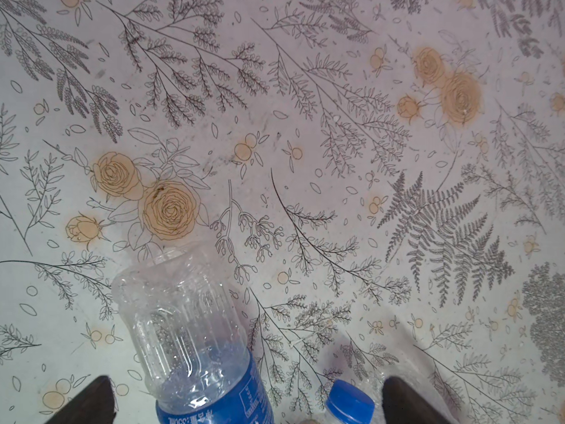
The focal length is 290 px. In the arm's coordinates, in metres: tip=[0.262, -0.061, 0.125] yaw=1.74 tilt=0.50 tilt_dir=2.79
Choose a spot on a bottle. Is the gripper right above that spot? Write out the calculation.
Bottle: at (177, 312)
Going straight down, the gripper lands at: (210, 293)
Error right in the picture ≈ -0.023 m
Error up in the picture ≈ -0.011 m
Picture right, in the arm's axes = (cos(yaw), sin(yaw)) = (cos(1.74), sin(1.74)) = (-0.168, 0.986)
Picture up, in the arm's axes = (-sin(yaw), cos(yaw)) = (-0.986, -0.168)
Move = error right * picture right + error up * picture up = -0.023 * (-0.168, 0.986) + (-0.011) * (-0.986, -0.168) = (0.015, -0.021) m
Goal = tip + move = (0.262, -0.061) + (0.015, -0.021) = (0.277, -0.082) m
Distance to move = sqrt(0.015^2 + (-0.021)^2) = 0.026 m
Lined up (within 0.02 m)? 0.026 >= 0.02, so no
